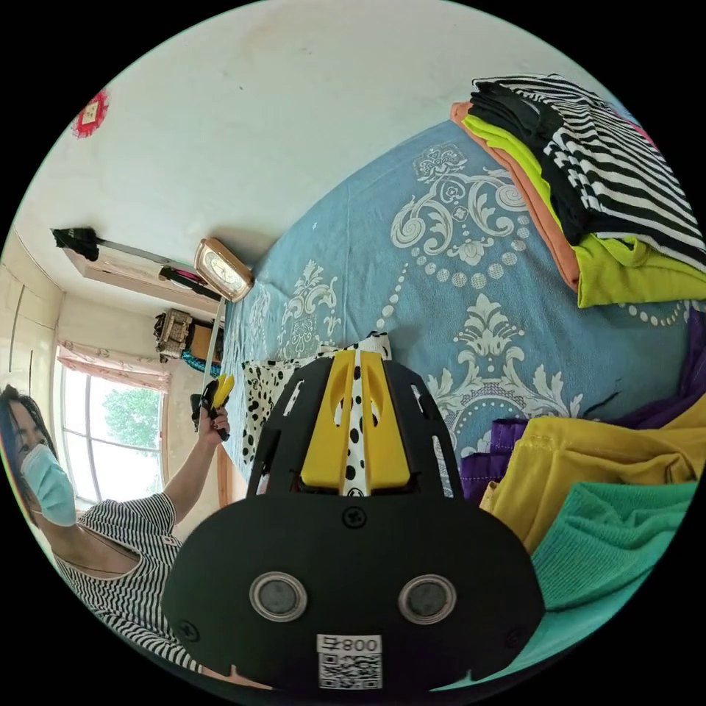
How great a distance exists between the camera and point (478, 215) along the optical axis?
0.608ft

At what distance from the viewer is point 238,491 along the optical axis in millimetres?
2150

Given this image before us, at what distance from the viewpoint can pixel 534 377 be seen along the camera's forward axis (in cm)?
13.2

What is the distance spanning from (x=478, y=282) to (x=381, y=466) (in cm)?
20.3

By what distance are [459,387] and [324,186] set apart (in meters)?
0.61

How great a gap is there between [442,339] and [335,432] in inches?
6.66

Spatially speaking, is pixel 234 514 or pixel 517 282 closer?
pixel 234 514

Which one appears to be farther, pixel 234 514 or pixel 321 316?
pixel 321 316

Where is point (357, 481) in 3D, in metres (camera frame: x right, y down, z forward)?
(0.005, 0.158, 0.238)

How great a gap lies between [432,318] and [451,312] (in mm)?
23

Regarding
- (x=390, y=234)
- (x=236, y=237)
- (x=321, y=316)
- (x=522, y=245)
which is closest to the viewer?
(x=522, y=245)

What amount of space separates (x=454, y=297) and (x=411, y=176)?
0.26 m

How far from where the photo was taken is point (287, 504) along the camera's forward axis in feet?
0.15

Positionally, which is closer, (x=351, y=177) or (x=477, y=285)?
(x=477, y=285)

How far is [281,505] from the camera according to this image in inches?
1.80

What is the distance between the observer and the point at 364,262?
1.045 ft

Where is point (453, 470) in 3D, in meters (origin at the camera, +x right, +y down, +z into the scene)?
(0.036, 0.040, 0.062)

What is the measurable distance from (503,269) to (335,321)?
256mm

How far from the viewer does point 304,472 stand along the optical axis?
6.0 cm

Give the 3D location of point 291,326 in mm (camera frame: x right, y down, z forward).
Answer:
(-145, -75, 465)

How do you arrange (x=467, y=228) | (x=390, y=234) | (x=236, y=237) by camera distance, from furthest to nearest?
1. (x=236, y=237)
2. (x=390, y=234)
3. (x=467, y=228)

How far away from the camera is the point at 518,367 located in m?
0.14

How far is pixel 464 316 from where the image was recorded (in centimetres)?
18.8
